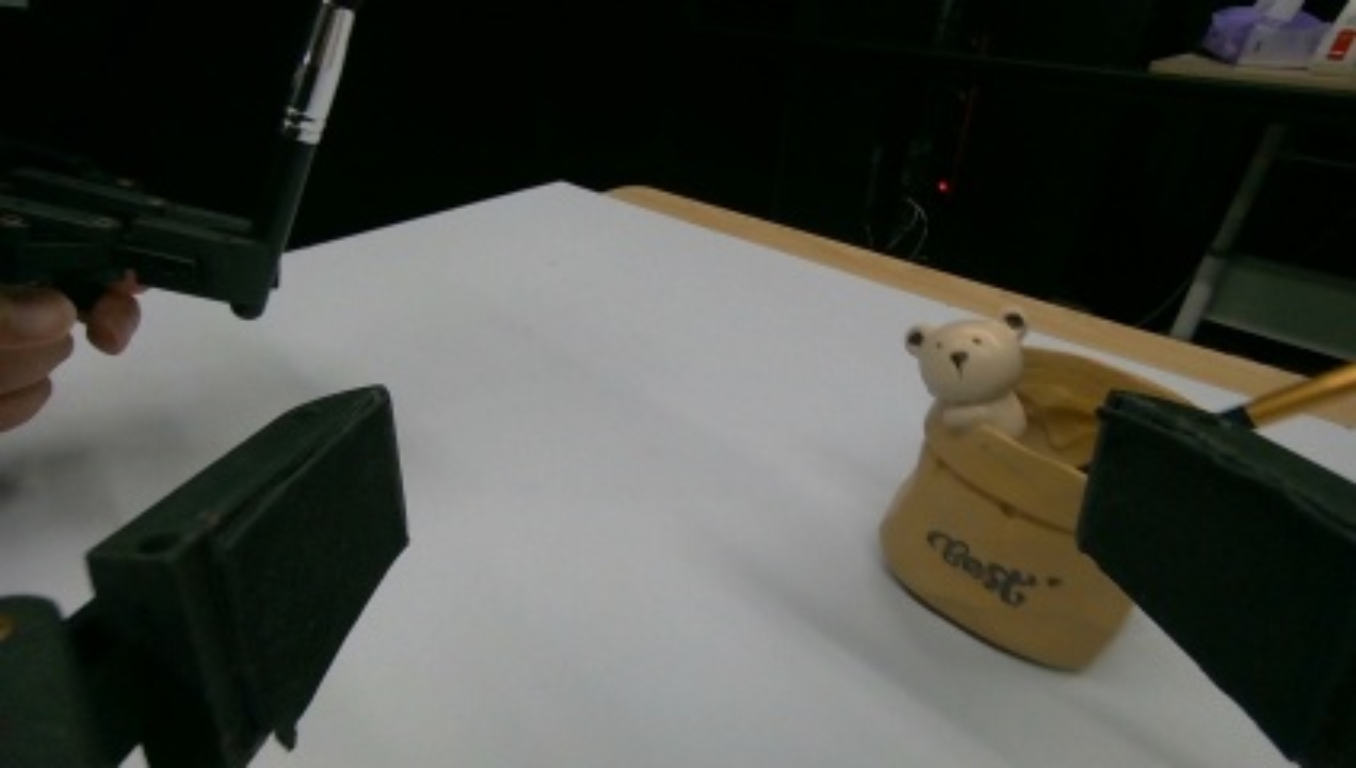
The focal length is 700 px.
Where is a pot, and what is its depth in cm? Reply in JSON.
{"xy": [1009, 529], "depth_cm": 20.0}
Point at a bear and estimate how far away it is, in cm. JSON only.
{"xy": [967, 372], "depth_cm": 19.3}
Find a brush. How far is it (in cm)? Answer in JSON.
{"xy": [305, 123], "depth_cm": 23.0}
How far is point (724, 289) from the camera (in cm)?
47.1
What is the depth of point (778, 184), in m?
1.482
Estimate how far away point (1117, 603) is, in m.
0.200
